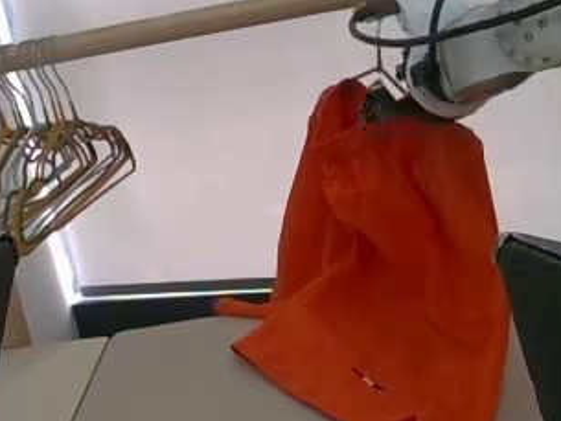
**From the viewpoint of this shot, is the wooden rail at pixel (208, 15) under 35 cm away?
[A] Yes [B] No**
[B] No

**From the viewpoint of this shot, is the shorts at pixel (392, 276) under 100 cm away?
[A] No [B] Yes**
[B] Yes

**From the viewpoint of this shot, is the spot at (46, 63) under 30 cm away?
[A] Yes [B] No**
[B] No

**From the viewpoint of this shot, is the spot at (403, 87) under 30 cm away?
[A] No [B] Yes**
[A] No

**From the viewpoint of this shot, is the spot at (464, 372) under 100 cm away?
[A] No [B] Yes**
[B] Yes

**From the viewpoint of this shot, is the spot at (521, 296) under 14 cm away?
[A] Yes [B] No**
[A] Yes

